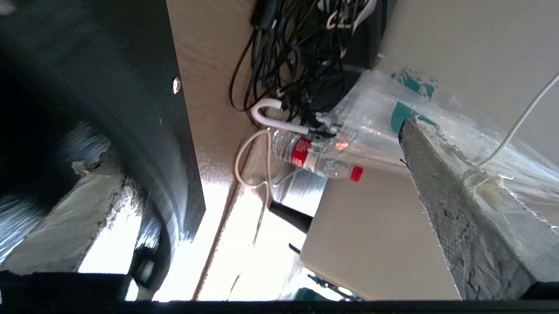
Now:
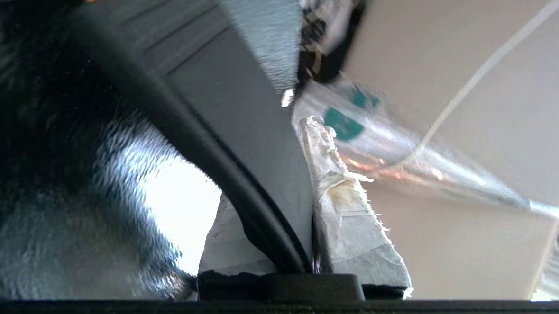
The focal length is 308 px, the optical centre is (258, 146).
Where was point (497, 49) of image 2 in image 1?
out of view
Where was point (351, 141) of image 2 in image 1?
hidden
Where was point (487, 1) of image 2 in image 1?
out of view
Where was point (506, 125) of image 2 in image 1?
out of view
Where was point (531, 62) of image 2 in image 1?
out of view
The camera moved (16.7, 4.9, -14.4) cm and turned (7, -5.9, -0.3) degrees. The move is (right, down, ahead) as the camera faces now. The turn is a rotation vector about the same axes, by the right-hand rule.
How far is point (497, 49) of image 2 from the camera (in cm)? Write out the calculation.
In image 1: out of view, so can't triangulate
Depth ≈ 71.9 cm
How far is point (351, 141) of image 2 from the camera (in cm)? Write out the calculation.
In image 1: hidden, so can't triangulate
Depth ≈ 64.2 cm
